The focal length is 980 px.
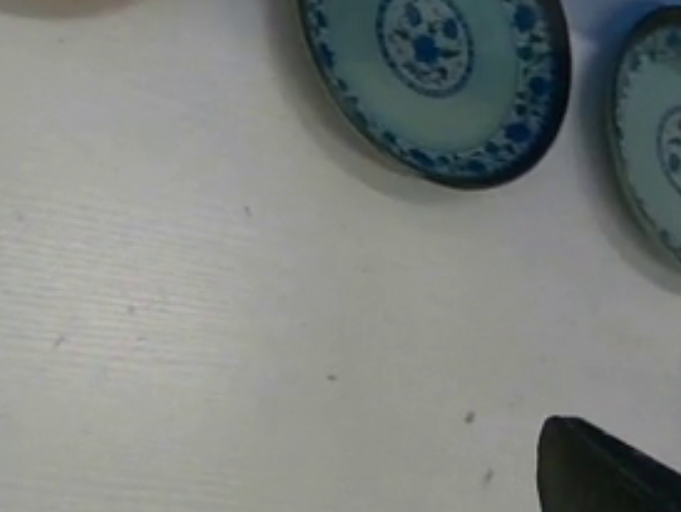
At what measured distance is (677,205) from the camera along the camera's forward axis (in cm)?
51.3

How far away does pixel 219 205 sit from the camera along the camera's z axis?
1.227ft

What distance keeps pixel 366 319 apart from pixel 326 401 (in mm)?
40

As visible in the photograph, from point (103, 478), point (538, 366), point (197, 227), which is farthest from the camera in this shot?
point (538, 366)

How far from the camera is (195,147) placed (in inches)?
14.72

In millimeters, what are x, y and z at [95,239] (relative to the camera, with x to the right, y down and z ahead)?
(-87, -5, 344)

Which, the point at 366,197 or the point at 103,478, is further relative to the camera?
the point at 366,197

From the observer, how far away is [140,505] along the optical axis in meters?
0.332

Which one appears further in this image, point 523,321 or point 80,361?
point 523,321

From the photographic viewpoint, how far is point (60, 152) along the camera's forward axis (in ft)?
1.131

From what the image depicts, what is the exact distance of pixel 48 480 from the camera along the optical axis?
0.317 m

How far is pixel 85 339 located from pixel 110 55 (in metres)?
0.107

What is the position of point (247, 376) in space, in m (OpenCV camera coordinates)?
(-0.035, 0.046, 0.365)

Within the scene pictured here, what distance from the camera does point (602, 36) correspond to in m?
0.513

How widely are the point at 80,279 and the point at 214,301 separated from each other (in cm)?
5.2

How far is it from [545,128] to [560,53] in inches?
1.60

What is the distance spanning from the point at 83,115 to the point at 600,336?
10.30 inches

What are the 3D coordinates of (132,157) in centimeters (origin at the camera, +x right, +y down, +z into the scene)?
(-7.7, -3.6, 35.9)

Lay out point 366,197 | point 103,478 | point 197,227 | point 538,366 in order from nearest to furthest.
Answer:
point 103,478 < point 197,227 < point 366,197 < point 538,366

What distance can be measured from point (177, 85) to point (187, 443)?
0.136m

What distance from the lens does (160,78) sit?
0.373 m

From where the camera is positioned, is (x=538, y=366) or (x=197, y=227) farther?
(x=538, y=366)

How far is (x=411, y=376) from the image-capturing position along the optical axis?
404 millimetres
